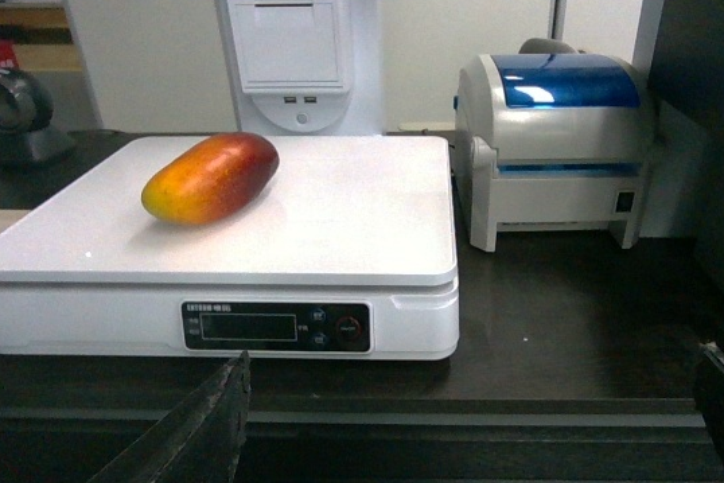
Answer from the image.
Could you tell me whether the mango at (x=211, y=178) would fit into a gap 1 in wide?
No.
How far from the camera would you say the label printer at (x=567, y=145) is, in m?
About 0.505 m.
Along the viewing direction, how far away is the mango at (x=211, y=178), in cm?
About 40.7 cm.
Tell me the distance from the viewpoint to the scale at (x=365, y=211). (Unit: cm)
About 45.1 cm.
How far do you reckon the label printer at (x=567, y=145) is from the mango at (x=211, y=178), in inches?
About 12.3 in.
